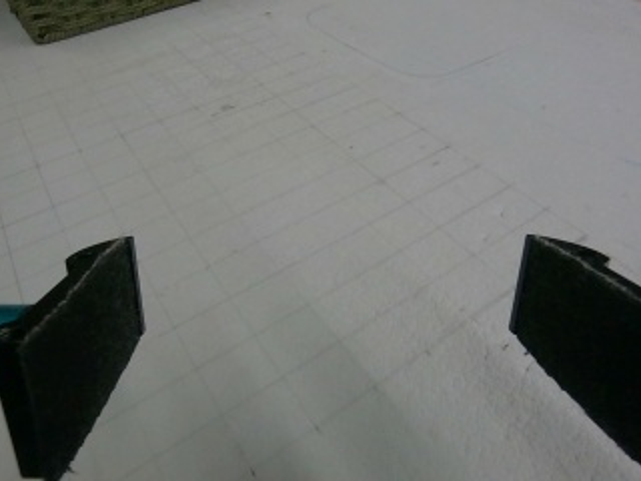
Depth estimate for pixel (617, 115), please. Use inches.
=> 10.2
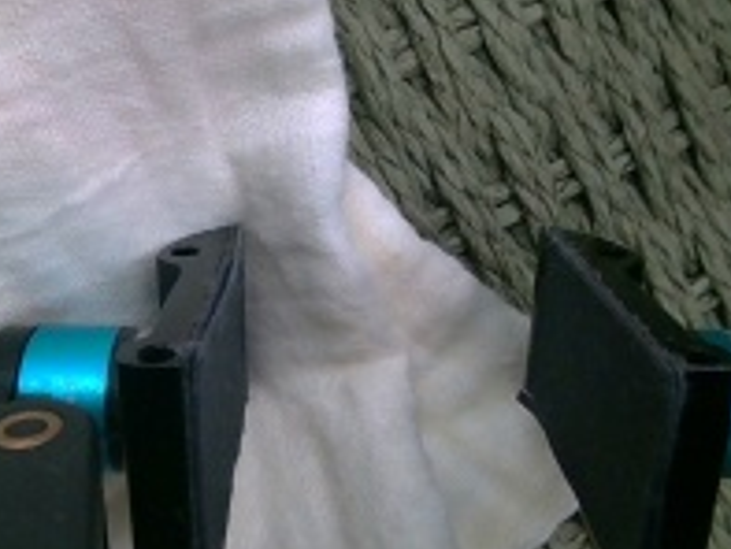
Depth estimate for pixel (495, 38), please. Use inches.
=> 4.5
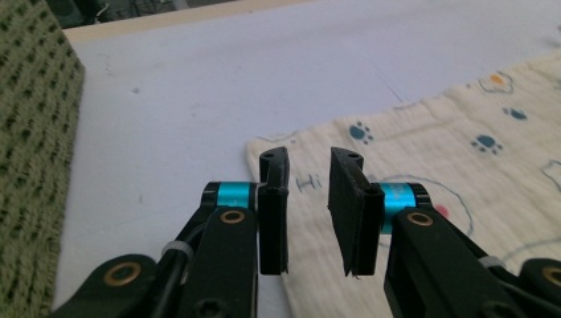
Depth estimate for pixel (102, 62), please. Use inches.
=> 9.6
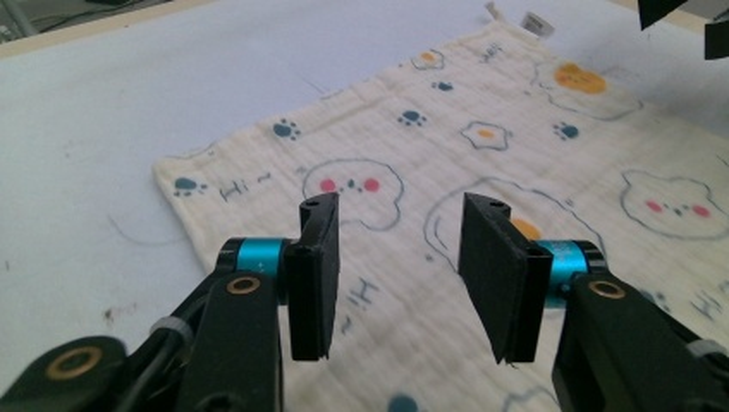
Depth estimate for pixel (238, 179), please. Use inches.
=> 7.9
